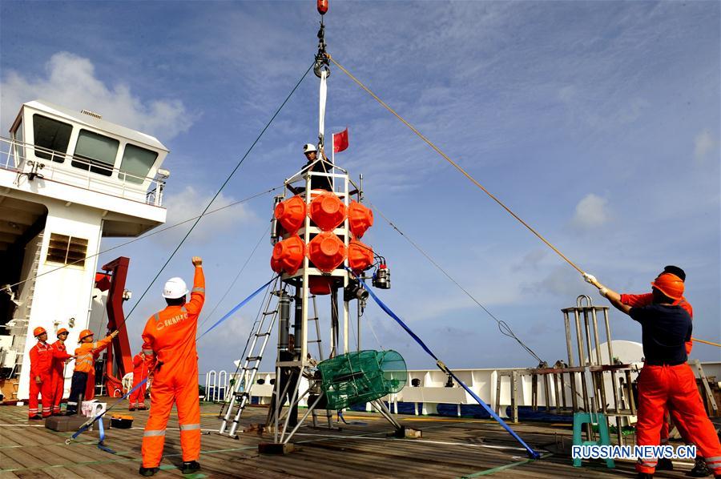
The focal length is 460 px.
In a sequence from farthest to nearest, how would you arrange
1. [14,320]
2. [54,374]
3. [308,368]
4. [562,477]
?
1. [14,320]
2. [54,374]
3. [308,368]
4. [562,477]

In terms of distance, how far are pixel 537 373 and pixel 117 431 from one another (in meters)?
8.30

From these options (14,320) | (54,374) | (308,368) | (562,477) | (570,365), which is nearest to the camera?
(562,477)

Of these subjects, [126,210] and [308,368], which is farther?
[126,210]

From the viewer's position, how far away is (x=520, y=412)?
2633 centimetres

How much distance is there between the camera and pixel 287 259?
28.5 feet

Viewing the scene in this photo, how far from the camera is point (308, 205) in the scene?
8.83 meters

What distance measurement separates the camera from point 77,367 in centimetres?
1066

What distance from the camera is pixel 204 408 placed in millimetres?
16281

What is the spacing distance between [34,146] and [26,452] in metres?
13.9

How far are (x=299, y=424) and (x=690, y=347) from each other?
580cm

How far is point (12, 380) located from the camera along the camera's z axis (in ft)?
50.1

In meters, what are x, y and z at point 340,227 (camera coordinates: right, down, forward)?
(-0.39, -0.23, 9.08)

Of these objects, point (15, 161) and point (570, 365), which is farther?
point (15, 161)

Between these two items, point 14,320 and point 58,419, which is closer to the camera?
point 58,419

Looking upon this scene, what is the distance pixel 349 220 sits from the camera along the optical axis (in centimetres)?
920

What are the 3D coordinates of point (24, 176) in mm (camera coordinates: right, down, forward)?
(-11476, -2147, 15688)

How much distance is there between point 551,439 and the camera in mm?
8414

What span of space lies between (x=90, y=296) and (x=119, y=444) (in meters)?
11.0

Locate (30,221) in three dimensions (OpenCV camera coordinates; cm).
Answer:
(-1331, -73, 1855)

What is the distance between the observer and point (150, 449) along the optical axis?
5.39m

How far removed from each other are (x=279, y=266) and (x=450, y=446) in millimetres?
4440

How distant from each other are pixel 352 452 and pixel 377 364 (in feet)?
4.46
